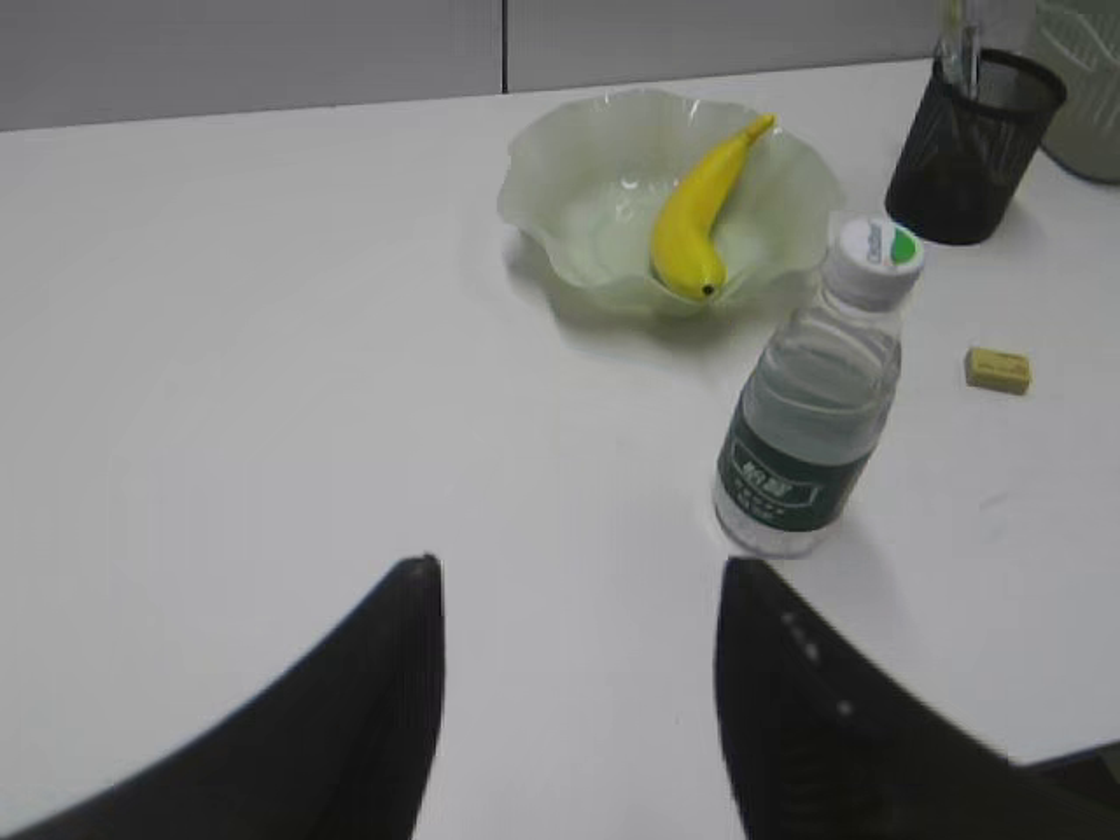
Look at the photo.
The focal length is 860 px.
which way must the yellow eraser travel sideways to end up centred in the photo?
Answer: Left.
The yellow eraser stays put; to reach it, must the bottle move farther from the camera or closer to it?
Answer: Farther.
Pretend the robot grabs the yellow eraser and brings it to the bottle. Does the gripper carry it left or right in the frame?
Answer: Left.
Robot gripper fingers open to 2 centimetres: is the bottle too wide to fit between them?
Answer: Yes.
